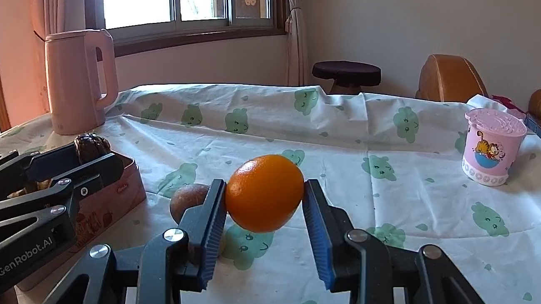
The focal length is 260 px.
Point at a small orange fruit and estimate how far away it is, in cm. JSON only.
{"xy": [265, 191], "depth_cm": 10.6}
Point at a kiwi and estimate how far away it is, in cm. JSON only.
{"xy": [191, 194], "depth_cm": 20.7}
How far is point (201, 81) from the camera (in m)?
1.66
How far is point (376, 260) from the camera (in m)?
0.06
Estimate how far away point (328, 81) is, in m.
2.32
